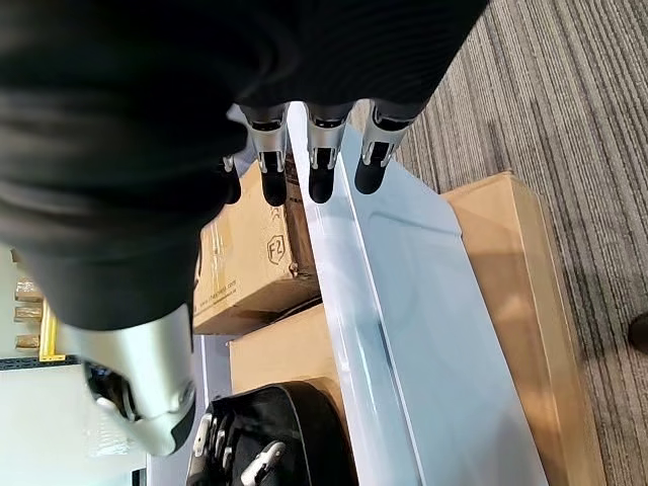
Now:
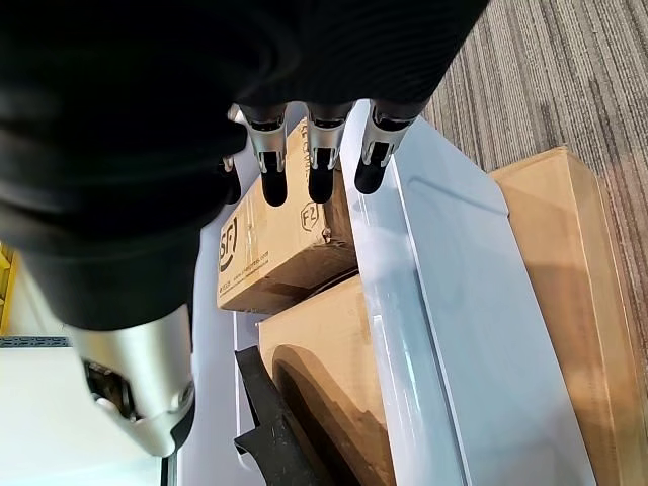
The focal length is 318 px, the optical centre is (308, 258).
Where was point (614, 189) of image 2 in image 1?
[554, 204]
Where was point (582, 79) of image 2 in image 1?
[524, 100]
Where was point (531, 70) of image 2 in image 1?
[478, 89]
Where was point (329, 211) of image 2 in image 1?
[296, 243]
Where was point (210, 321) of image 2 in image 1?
hidden
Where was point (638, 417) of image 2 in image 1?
[581, 417]
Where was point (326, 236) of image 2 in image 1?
[293, 270]
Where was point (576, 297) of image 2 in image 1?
[523, 310]
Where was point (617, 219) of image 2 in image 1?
[557, 231]
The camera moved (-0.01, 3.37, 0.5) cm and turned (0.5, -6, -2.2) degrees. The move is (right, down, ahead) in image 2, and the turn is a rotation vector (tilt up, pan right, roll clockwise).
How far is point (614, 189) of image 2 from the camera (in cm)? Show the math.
Match in image 1: (554, 204)
Lens distortion: small
Without the rotation = (554, 204) rotated by (-0.5, 6, 2.2) degrees = (614, 213)
Disparity in y = 213 − 189 = 24 px
Pixels from centre = 213 − 258 = -45 px
Depth = (focal length × move down − pixels from centre × move ahead) / disparity = (318 × 3.37 − (-45) × 0.5) / 24 = (1071.66 − (-22.5)) / 24 = 1094.16 / 24 = 45.6 cm
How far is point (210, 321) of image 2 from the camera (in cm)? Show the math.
Match in image 1: hidden, so can't triangulate
Depth ≈ 51.2 cm
